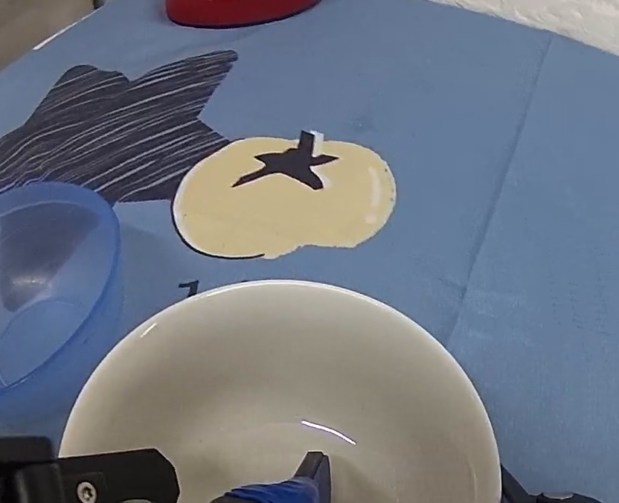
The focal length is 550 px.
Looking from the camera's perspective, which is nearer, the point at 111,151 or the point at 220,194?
the point at 220,194

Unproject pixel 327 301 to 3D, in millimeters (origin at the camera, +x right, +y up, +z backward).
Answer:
(4, -12, -137)

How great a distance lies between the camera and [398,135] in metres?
0.302

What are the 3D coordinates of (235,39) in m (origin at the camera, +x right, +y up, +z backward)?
(-0.060, 0.161, -0.399)

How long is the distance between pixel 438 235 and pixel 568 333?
7.3cm

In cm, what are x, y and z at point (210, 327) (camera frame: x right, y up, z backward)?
(-2.6, -1.9, -14.0)

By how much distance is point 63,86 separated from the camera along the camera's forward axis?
37.1cm

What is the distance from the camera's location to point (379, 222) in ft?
0.830

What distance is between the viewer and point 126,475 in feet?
0.336

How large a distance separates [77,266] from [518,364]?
0.630 ft

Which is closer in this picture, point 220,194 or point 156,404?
point 156,404

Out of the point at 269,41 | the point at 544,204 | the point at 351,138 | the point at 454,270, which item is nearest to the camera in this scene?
the point at 454,270

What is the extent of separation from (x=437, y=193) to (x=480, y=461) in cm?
17.8

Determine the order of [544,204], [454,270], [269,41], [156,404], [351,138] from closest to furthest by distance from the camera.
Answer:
[156,404] < [454,270] < [544,204] < [351,138] < [269,41]

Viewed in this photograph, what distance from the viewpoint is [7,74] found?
1.331 feet

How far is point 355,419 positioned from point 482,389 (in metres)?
0.070

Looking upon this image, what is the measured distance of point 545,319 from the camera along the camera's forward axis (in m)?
0.211

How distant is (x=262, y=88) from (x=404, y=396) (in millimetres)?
258

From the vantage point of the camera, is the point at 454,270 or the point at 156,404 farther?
the point at 454,270

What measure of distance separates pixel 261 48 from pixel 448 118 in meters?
0.153

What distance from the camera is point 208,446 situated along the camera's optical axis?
5.80 inches

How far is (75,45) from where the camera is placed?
42.4 cm

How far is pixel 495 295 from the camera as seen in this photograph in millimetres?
222
